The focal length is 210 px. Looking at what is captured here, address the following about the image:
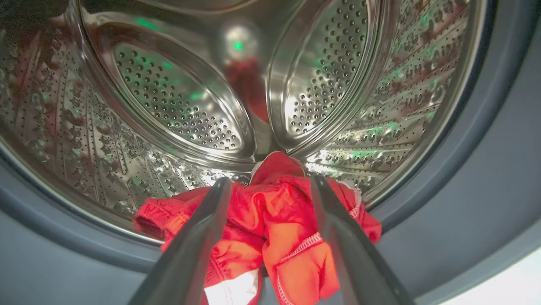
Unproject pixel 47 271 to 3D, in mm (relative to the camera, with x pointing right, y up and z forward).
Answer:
(-156, -74, 132)

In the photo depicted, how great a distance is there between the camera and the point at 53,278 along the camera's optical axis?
0.132 metres

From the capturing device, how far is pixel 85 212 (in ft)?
0.581

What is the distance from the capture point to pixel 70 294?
13.2cm

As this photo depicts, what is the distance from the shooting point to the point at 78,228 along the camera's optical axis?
166 millimetres

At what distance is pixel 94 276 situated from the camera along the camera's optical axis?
14.7cm

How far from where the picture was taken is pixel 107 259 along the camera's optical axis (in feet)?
0.527

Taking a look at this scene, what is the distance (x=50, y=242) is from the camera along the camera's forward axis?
0.145m

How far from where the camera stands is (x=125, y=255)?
0.167 metres

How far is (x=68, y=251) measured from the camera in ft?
0.490
